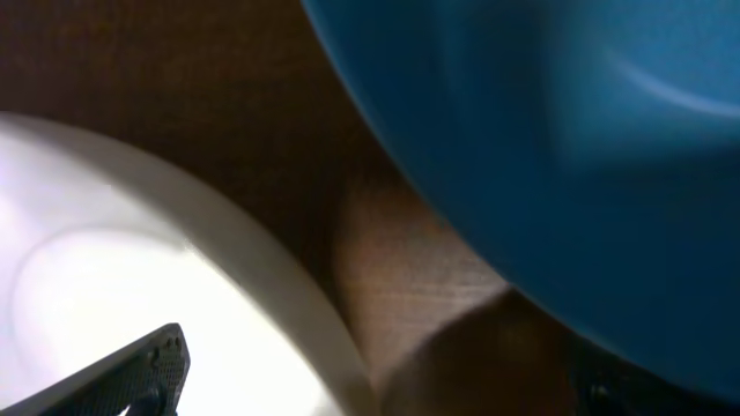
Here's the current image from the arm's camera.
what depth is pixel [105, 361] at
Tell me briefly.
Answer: Depth: 7.3 cm.
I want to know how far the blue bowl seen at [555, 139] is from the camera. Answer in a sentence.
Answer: It's about 9.3 cm away.
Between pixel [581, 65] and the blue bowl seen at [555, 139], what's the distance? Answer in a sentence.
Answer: It comes to 1.8 cm.
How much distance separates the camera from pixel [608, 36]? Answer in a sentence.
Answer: The depth is 8.4 cm.
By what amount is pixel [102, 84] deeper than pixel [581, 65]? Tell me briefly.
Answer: Looks like 2.3 cm.
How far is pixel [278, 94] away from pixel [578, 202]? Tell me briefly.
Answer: Roughly 8.3 cm.
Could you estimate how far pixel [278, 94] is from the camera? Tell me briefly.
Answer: 10.2 cm from the camera.
